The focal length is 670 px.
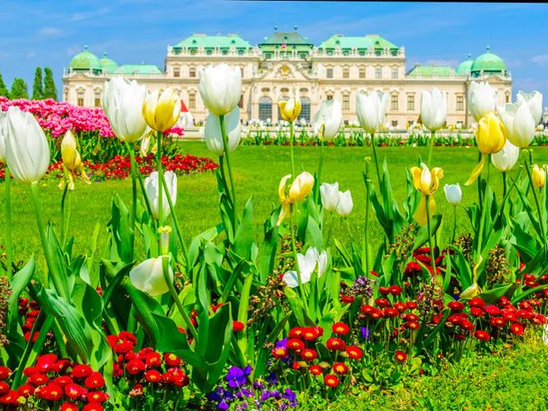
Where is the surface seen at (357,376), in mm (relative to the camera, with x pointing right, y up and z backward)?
(281, -574, -2249)

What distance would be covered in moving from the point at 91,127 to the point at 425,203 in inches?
317

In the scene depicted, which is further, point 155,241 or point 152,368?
point 155,241

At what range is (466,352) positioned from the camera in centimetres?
243

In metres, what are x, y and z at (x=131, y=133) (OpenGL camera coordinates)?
(-0.41, 0.21, -1.92)

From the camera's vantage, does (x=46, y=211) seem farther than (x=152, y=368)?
Yes

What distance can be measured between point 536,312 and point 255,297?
52.7 inches

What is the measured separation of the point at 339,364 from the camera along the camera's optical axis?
6.83ft

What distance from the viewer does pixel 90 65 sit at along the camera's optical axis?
202ft

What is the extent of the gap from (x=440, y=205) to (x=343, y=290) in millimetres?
3985

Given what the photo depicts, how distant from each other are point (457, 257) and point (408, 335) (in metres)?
0.59

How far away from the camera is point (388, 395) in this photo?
7.14 ft

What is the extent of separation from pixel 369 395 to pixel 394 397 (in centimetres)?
8

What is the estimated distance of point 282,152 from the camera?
14.6 meters

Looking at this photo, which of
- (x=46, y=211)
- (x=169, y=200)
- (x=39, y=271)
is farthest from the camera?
(x=46, y=211)

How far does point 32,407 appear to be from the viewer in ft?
6.06

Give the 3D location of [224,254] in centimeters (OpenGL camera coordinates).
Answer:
(-18, -18, -248)

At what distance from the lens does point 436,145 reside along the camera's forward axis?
17449mm

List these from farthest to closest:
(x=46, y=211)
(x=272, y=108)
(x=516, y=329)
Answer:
(x=272, y=108) > (x=46, y=211) > (x=516, y=329)

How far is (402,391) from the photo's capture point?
7.22 ft

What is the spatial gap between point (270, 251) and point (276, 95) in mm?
54488

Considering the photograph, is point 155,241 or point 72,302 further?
point 155,241

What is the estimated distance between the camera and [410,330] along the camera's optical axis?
7.75 feet
